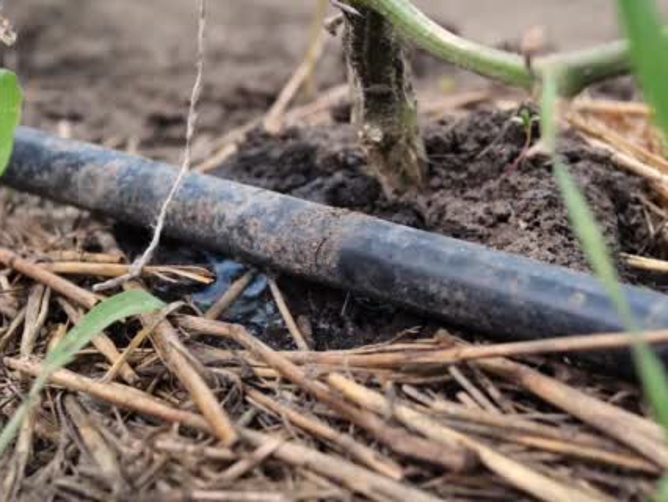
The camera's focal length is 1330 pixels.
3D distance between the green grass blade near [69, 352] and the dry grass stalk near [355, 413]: 6.4 centimeters
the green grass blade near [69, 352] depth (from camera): 29.0 centimeters
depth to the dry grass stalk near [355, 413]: 28.6 centimeters
